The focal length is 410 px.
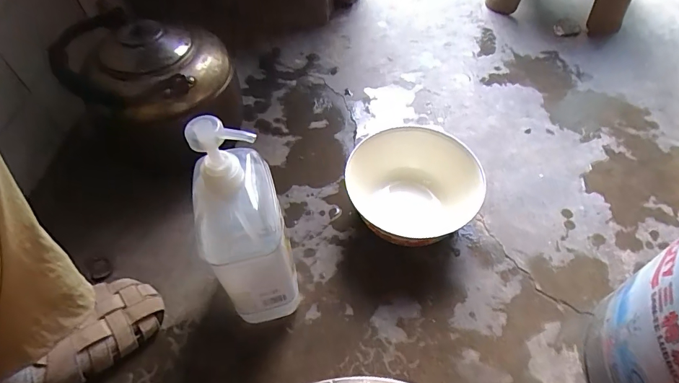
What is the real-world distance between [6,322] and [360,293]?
36.0cm

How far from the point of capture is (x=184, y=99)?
0.540 m

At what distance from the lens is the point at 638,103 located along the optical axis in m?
0.735

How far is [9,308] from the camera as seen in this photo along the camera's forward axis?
0.308 m

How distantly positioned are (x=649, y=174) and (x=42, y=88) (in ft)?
3.100

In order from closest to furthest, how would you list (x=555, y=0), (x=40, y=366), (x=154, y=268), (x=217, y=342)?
(x=40, y=366), (x=217, y=342), (x=154, y=268), (x=555, y=0)

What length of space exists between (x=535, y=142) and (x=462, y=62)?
22.3 cm

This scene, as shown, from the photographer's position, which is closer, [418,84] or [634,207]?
[634,207]

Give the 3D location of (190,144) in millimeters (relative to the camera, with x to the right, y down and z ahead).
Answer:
(-113, -36, 311)

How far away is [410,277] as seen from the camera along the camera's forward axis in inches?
21.44

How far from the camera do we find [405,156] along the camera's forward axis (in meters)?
0.600

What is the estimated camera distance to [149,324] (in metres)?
0.490

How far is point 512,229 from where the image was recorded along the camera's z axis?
1.918 ft

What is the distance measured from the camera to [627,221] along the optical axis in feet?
1.925

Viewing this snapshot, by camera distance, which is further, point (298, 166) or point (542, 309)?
point (298, 166)

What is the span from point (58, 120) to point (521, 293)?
0.745m

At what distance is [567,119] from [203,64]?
598mm

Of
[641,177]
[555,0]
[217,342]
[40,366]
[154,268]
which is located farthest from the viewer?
[555,0]

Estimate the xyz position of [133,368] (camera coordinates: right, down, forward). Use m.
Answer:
(-0.244, 0.210, 0.484)

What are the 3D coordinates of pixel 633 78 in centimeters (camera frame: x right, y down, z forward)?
(55.3, -21.3, 76.8)

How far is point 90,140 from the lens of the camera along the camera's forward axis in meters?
0.671

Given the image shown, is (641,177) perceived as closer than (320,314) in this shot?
No

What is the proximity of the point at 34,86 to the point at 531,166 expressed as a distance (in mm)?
769
